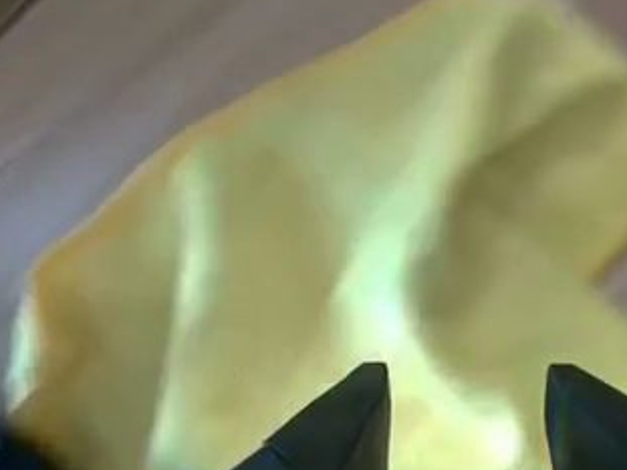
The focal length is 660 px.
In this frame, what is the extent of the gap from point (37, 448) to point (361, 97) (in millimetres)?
147

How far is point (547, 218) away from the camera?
0.669 ft

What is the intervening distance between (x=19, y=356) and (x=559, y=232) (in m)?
0.175

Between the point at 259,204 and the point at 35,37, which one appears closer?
the point at 259,204

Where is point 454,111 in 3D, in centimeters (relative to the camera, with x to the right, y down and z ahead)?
(4.3, -3.7, 19.4)

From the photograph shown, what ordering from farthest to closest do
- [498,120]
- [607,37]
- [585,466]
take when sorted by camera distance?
[607,37] → [498,120] → [585,466]

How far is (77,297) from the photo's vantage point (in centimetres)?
21.6

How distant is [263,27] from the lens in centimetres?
22.5

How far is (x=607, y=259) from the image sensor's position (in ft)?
0.688

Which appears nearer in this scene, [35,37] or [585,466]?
[585,466]

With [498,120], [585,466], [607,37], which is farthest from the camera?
[607,37]

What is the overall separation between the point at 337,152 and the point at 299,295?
4.6 centimetres

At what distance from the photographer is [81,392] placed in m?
0.216

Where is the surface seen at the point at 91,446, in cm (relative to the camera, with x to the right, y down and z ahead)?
(-6.9, 6.7, 21.5)

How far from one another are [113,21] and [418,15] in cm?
9.9

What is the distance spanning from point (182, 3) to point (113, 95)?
0.038 m

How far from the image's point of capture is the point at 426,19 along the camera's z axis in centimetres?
20.7

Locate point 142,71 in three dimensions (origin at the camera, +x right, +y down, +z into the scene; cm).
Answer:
(-5.4, -5.3, 22.8)

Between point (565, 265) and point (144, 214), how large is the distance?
0.135 meters

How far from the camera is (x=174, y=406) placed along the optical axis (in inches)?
8.25

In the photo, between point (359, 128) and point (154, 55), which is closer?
point (359, 128)

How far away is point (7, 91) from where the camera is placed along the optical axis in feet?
0.757

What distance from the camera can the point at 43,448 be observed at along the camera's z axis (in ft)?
0.691
